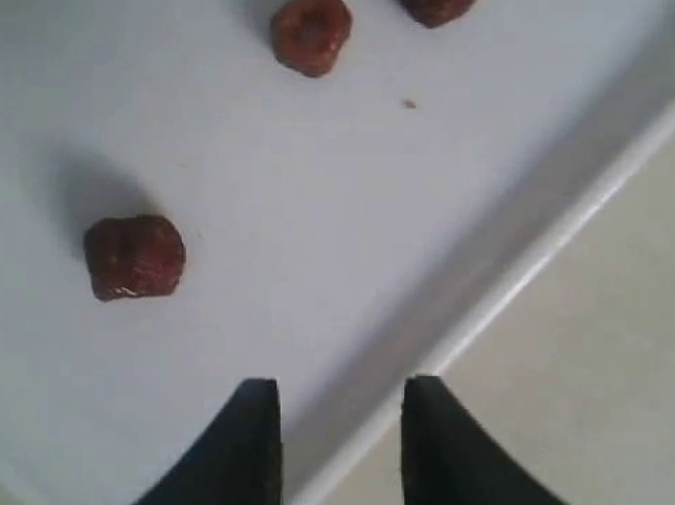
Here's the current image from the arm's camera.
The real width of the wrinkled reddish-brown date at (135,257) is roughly 27 mm.
